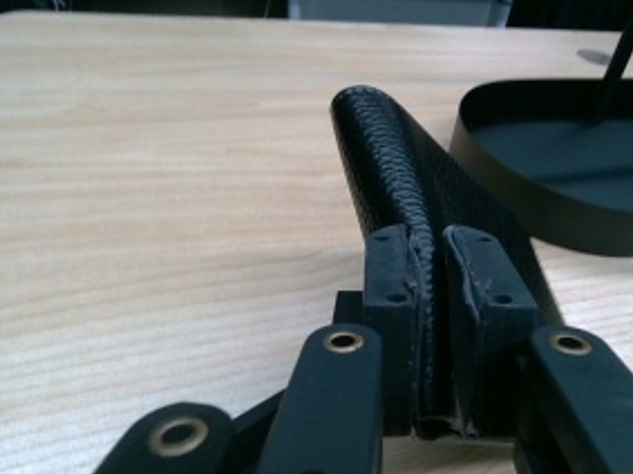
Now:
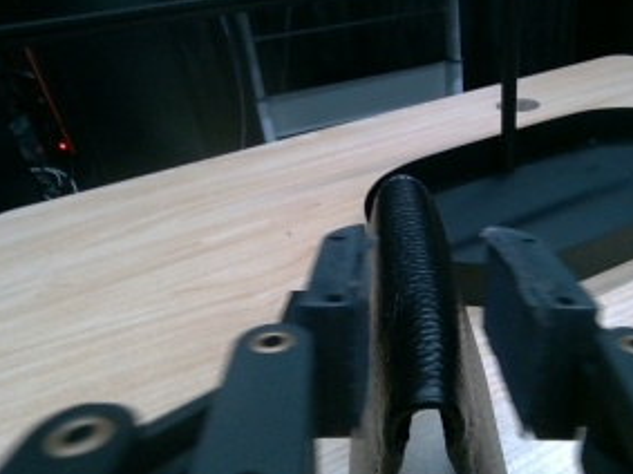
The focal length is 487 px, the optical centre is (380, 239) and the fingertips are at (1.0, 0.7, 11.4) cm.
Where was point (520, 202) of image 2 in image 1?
[606, 155]
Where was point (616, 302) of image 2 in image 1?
out of view
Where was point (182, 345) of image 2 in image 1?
[239, 207]
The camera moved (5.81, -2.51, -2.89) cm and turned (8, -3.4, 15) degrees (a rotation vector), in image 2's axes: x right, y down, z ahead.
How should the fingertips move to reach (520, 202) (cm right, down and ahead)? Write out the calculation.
Match in image 1: (606, 155)
Lens distortion: small
With the camera's turn undone = (606, 155) rotated by (-8, 3.4, -15) degrees = (615, 162)
Disparity in x = 615 − 520 = 95 px
Pixels from centre = 615 − 380 = 235 px
Depth = (focal length × move right − pixels from centre × move ahead) ÷ disparity = (487 × 5.81 − 235 × (-2.89)) ÷ 95 = (2829.47 − (-679.15)) ÷ 95 = 3508.62 ÷ 95 = 36.9 cm
Right of the camera = (x − centre x) × depth ÷ focal length = (520 − 380) × 36.9 ÷ 487 = 10.6 cm
Down from the camera = (y − centre y) × depth ÷ focal length = (202 − 239) × 36.9 ÷ 487 = -2.8 cm
From the fingertips = (right, down, depth) − fingertips = (10.6, -2.8, 36.9) − (1.0, 0.7, 11.4) = (9.6, -3.5, 25.5) cm
If I closed now, would that point be between the fingertips? no
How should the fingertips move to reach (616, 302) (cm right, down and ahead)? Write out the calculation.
Match in image 1: out of view, so can't triangulate
Estimated depth ≈ 26.4 cm
Right of the camera = (x − centre x) × depth ÷ focal length = (616 − 380) × 26.4 ÷ 487 = 12.8 cm
Down from the camera = (y − centre y) × depth ÷ focal length = (302 − 239) × 26.4 ÷ 487 = 3.4 cm
From the fingertips = (right, down, depth) − fingertips = (12.8, 3.4, 26.4) − (1.0, 0.7, 11.4) = (11.8, 2.7, 15.0) cm
If I closed now, would that point be between the fingertips? no
